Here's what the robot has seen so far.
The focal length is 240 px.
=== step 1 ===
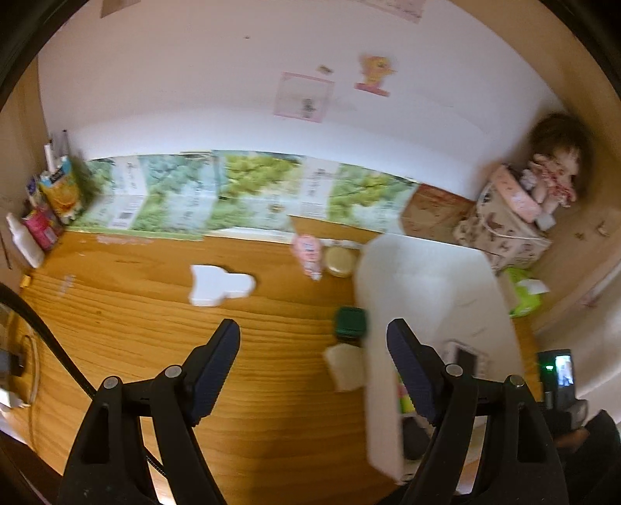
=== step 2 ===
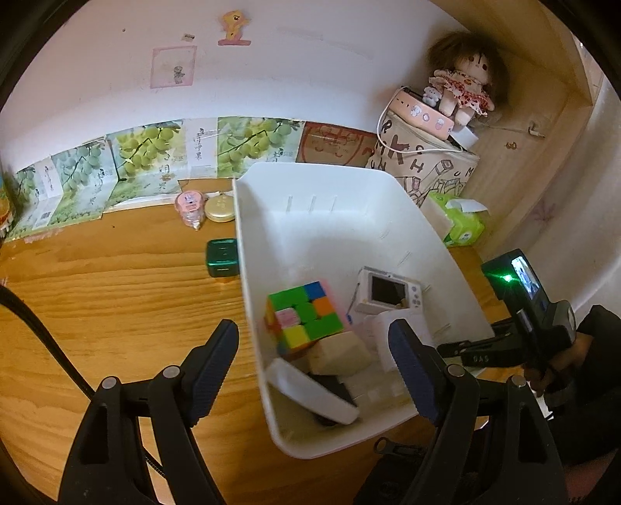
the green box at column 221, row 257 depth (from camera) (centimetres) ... 24.0
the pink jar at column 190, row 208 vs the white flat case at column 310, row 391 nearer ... white flat case
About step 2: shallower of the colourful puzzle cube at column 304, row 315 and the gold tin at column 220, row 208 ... colourful puzzle cube
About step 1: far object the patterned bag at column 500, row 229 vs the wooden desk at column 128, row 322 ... patterned bag
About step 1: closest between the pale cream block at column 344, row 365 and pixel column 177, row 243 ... pale cream block at column 344, row 365
